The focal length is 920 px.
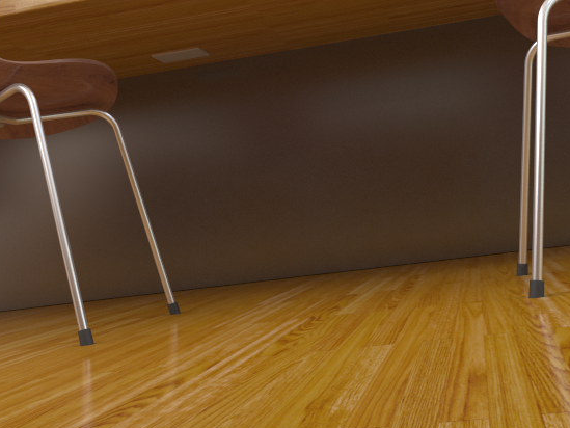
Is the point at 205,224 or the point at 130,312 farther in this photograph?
the point at 205,224

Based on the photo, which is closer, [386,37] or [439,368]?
[439,368]

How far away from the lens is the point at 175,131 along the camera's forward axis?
7.63 ft

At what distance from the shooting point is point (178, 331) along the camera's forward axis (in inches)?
47.7

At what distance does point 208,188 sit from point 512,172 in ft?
2.43

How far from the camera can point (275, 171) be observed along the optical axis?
7.46 feet

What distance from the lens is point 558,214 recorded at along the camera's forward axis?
2139mm

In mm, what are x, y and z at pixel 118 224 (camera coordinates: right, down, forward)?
(-426, 27, 2358)

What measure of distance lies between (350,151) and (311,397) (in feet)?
5.41

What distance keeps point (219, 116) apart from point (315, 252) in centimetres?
42

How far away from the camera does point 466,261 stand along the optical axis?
2.03 meters

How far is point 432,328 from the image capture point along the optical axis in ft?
2.97

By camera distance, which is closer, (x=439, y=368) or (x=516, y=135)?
(x=439, y=368)

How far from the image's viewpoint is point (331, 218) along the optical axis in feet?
7.37

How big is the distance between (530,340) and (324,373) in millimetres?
172

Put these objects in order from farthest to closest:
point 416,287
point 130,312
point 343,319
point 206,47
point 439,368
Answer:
point 206,47
point 130,312
point 416,287
point 343,319
point 439,368

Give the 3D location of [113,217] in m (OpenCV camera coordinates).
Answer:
(-0.44, 0.01, 2.36)

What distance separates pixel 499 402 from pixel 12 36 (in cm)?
149

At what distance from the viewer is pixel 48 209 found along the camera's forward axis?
7.86 feet

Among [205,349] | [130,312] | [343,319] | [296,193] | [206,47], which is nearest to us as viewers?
[205,349]

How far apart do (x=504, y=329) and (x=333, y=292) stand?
2.49ft

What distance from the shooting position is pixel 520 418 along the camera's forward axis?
0.48 m

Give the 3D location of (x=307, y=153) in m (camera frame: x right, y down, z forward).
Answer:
(0.06, -0.15, 2.26)
